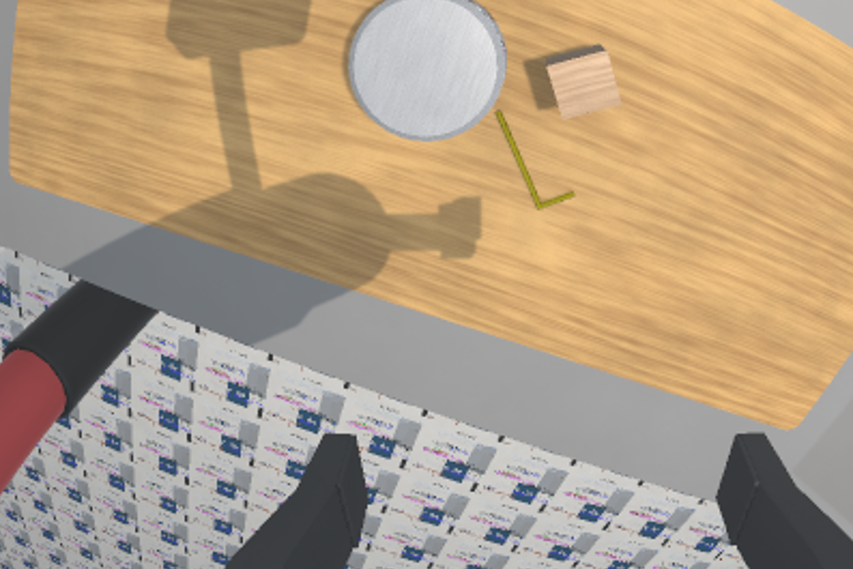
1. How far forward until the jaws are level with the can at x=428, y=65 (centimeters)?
22.2
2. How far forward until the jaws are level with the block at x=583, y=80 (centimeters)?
21.5
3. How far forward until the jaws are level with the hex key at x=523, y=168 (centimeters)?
25.2
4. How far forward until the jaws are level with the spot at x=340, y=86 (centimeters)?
25.9
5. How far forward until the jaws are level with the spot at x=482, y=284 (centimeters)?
25.6
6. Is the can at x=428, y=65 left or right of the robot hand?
left
